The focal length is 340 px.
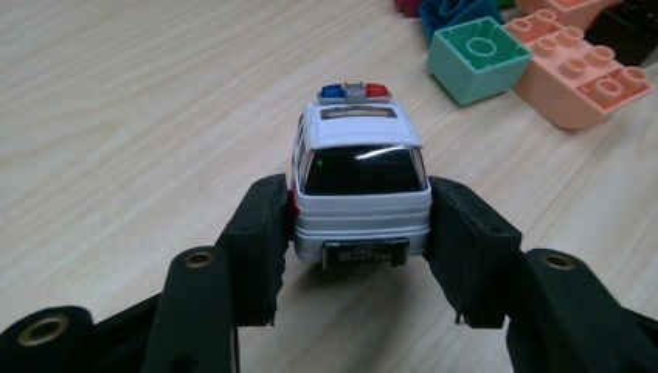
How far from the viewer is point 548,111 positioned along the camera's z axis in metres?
0.155

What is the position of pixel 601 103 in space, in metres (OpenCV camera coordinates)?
(0.113, -0.035, 0.139)

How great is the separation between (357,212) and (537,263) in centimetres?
3.9

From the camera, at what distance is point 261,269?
2.81 inches

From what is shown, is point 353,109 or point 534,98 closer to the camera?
point 353,109

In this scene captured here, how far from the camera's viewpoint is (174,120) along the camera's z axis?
0.523ft

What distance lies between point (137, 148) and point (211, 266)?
0.365 ft

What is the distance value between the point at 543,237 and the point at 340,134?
0.095 metres

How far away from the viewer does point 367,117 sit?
0.299 ft

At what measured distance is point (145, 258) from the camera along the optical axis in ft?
0.406

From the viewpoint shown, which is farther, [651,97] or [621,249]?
[651,97]

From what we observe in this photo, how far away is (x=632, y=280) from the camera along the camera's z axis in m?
0.118

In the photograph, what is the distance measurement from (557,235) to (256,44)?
17.3cm

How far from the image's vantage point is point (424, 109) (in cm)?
16.2

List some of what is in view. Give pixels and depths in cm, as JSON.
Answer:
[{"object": "teal brick", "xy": [478, 59], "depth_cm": 15.0}, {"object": "salmon-pink brick", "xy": [579, 73], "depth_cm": 14.3}, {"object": "white toy police car", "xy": [357, 182], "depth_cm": 8.2}]

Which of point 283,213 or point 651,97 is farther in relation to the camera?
point 651,97

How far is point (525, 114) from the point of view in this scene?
6.29 inches

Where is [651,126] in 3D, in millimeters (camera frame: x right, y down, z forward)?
(149, -28, 155)
